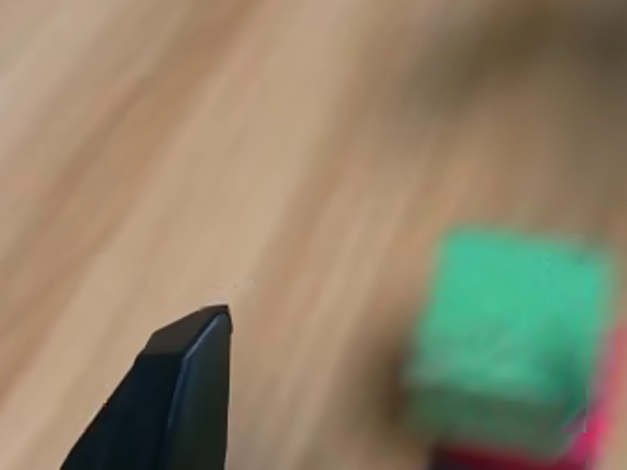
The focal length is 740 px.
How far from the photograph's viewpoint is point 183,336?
0.109 meters

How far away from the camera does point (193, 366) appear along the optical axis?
101 millimetres

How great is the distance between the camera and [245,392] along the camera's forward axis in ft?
0.790

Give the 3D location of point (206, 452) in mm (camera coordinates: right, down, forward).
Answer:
(-15, 31, 103)

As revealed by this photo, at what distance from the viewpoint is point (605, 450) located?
0.734 ft

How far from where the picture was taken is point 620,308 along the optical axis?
0.249 meters

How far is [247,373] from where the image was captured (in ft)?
0.802

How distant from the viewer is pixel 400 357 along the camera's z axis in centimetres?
24.6

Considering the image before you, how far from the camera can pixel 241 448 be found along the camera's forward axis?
0.230m

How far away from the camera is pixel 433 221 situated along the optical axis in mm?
275
